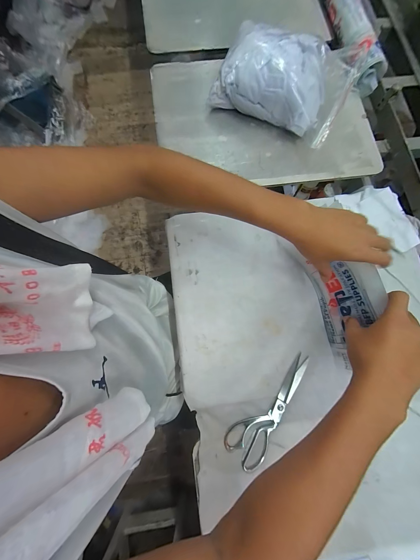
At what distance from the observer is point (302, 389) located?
383 millimetres

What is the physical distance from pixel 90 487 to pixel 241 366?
0.912ft

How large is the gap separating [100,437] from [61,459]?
36mm

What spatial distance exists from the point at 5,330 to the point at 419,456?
0.658 meters

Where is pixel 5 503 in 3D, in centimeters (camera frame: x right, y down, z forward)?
(-12.8, 13.9, 12.2)

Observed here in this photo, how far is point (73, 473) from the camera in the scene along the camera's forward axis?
0.159 meters

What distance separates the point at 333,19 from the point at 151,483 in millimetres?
1930

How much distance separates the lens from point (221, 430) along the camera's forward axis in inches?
14.37

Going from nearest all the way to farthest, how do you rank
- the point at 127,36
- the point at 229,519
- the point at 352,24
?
1. the point at 229,519
2. the point at 352,24
3. the point at 127,36

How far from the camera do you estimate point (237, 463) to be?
35.4 cm

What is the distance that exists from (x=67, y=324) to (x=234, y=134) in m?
0.549

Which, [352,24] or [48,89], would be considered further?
[48,89]

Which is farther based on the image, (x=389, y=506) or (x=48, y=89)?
(x=48, y=89)

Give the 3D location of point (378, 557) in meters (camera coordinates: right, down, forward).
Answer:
(0.285, 0.469, 0.331)

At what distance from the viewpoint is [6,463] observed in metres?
0.129

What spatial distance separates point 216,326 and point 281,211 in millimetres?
247

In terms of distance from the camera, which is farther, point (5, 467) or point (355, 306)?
point (355, 306)

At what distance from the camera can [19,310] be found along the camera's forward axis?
0.169 metres

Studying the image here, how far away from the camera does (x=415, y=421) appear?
1.245 feet

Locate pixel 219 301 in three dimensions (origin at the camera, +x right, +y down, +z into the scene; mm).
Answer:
(21, 45, 411)

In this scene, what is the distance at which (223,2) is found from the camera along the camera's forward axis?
556mm

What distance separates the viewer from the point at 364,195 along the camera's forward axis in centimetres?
45.2

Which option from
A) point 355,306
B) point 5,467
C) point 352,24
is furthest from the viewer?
point 352,24
